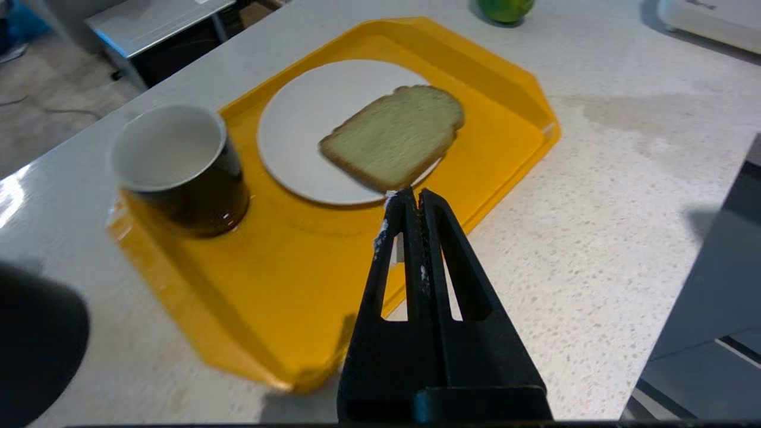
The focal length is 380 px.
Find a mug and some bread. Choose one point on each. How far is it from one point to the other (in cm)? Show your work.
Mug: pixel (175, 164), depth ≈ 34.4 cm
Bread: pixel (395, 137), depth ≈ 38.4 cm
Gap across the image ≈ 20.2 cm
Depth gap = 38.4 − 34.4 = 4.0 cm
Distance = √(gap across the image² + depth gap²) = √(20.2² + 4.0²) = 20.6 cm
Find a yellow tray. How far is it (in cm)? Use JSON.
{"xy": [257, 287], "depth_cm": 34.1}
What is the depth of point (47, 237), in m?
0.353
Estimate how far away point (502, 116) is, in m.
0.442
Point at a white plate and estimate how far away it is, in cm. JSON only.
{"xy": [323, 97], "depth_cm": 44.6}
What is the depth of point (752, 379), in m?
0.735
